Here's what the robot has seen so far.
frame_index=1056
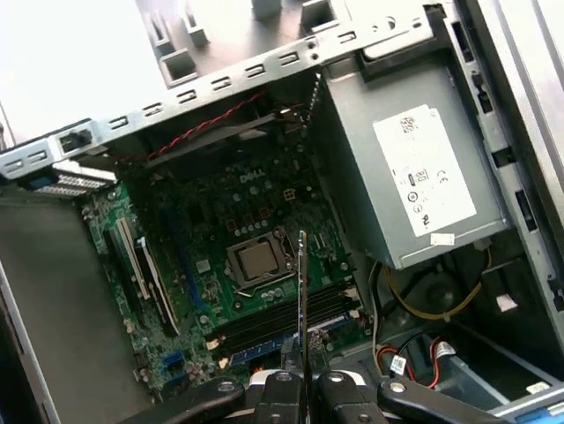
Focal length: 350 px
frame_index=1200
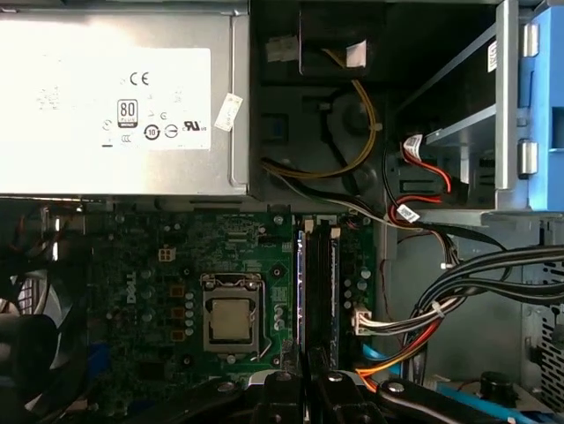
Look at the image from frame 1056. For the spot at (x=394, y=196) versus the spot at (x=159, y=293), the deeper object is the spot at (x=159, y=293).
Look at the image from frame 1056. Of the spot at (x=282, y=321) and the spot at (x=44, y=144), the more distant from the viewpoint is the spot at (x=282, y=321).
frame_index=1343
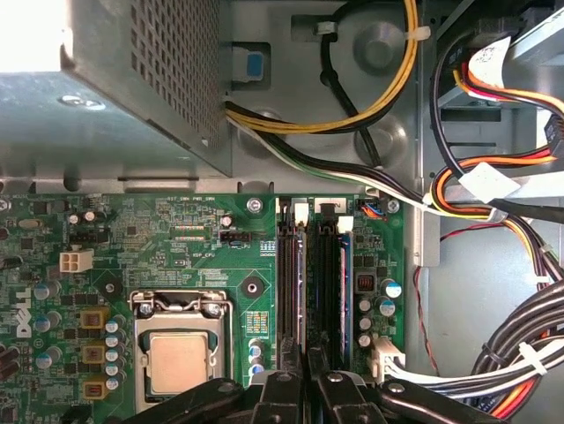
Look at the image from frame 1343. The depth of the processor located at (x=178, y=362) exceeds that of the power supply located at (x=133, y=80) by 0.12 meters.
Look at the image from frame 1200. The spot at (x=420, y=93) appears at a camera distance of 0.24 meters.
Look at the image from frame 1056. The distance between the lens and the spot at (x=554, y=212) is 0.21 meters.
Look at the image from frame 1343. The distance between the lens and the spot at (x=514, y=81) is 0.14 meters.
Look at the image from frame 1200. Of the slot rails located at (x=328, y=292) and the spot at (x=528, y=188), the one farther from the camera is the slot rails located at (x=328, y=292).
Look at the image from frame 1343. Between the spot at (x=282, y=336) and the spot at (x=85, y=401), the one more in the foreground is the spot at (x=282, y=336).
